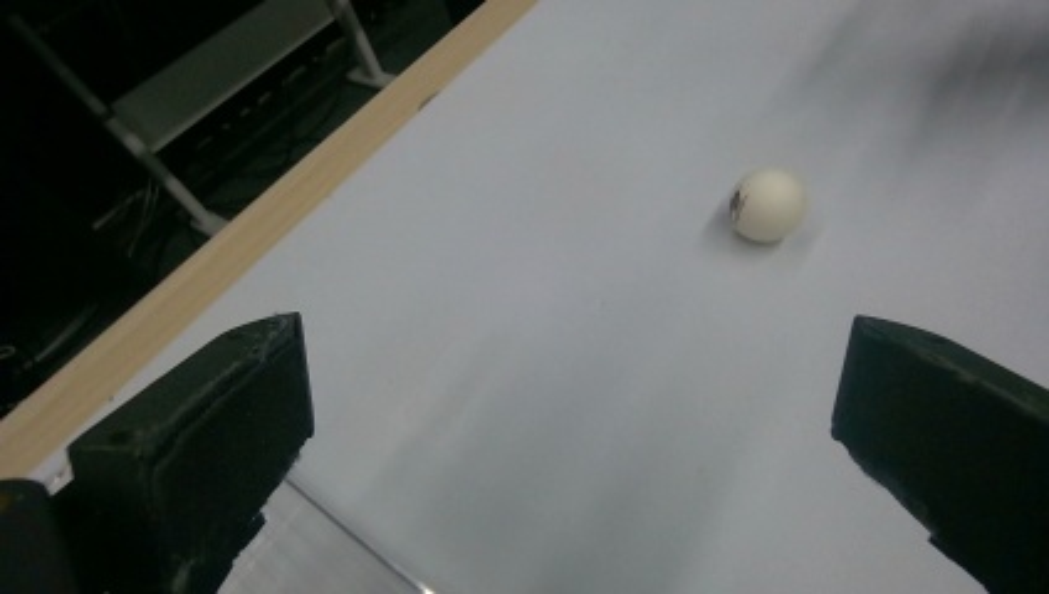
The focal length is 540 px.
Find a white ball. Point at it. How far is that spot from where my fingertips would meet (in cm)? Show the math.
Where the fingertips would meet: pixel (570, 333), depth ~ 11.4 cm
White ball: pixel (770, 204), depth ~ 28.3 cm
Ahead = object depth - fingertip depth = 28.3 - 11.4 = 16.9 cm
Right of the fingertips ~ 12.0 cm
Down from the fingertips ~ -5.7 cm
Total distance = sqrt(ahead**2 + right**2 + down**2) = sqrt(16.9**2 + 12.0**2 + (-5.7)**2) = 21.5 cm
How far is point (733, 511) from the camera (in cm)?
23.2
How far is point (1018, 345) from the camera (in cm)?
24.6
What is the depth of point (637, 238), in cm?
34.0
